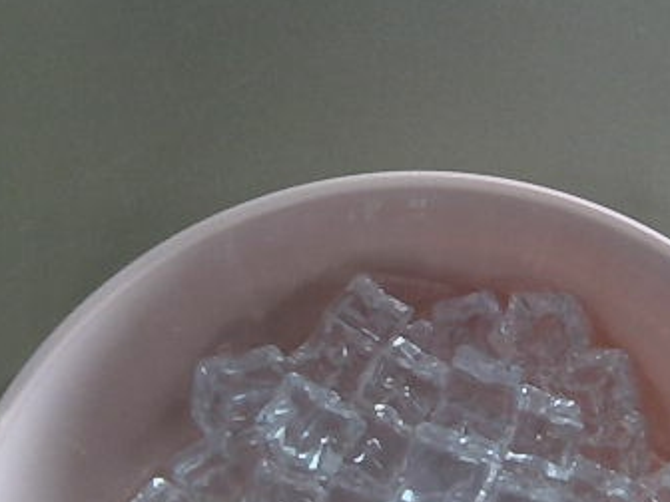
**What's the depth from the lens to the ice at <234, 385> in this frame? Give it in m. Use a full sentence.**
The distance from the camera to the ice at <234, 385> is 0.25 m.

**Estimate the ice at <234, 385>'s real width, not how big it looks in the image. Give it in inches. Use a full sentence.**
Edge to edge, the ice at <234, 385> spans 1 in.

